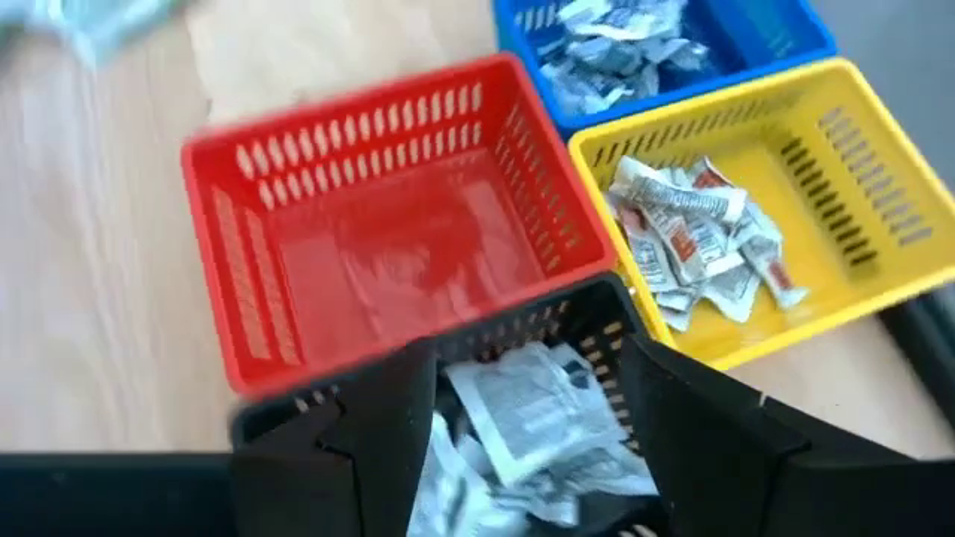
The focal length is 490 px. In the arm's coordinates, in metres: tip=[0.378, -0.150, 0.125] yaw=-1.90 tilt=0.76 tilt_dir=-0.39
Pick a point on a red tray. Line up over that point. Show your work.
Red tray: pixel (396, 217)
Where the gripper would land: (493, 407)
Offset right in the picture: about -0.048 m
Offset up in the picture: about 0.099 m
Picture right, in the arm's axes = (cos(yaw), sin(yaw)) = (cos(-1.90), sin(-1.90)) = (-0.323, -0.946)
Picture up, in the arm's axes = (-sin(yaw), cos(yaw)) = (0.946, -0.323)
Move = offset right * picture right + offset up * picture up = -0.048 * (-0.323, -0.946) + 0.099 * (0.946, -0.323) = (0.109, 0.013) m
Target = tip + move = (0.378, -0.150) + (0.109, 0.013) = (0.487, -0.137) m
Length of the move = sqrt(0.109^2 + 0.013^2) = 0.110 m
Lined up to begin with (within 0.02 m)? 0.110 >= 0.02, so no
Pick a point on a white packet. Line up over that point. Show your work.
White packet: pixel (642, 185)
Where the gripper would land: (493, 407)
Offset right in the picture: about 0.074 m
Offset up in the picture: about 0.105 m
Picture right, in the arm's axes = (cos(yaw), sin(yaw)) = (cos(-1.90), sin(-1.90)) = (-0.323, -0.946)
Picture up, in the arm's axes = (-sin(yaw), cos(yaw)) = (0.946, -0.323)
Move = offset right * picture right + offset up * picture up = 0.074 * (-0.323, -0.946) + 0.105 * (0.946, -0.323) = (0.075, -0.104) m
Target = tip + move = (0.378, -0.150) + (0.075, -0.104) = (0.453, -0.254) m
Length of the move = sqrt(0.075^2 + (-0.104)^2) = 0.128 m
Lined up to begin with (within 0.02 m)? 0.128 >= 0.02, so no
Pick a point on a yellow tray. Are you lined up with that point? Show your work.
Yellow tray: pixel (797, 132)
Where the gripper would land: (493, 407)
Offset right in the picture: about 0.166 m
Offset up in the picture: about 0.144 m
Picture right, in the arm's axes = (cos(yaw), sin(yaw)) = (cos(-1.90), sin(-1.90)) = (-0.323, -0.946)
Picture up, in the arm's axes = (-sin(yaw), cos(yaw)) = (0.946, -0.323)
Move = offset right * picture right + offset up * picture up = 0.166 * (-0.323, -0.946) + 0.144 * (0.946, -0.323) = (0.083, -0.204) m
Target = tip + move = (0.378, -0.150) + (0.083, -0.204) = (0.461, -0.354) m
Length of the move = sqrt(0.083^2 + (-0.204)^2) = 0.220 m
Lined up (within 0.02 m)? 0.220 >= 0.02, so no
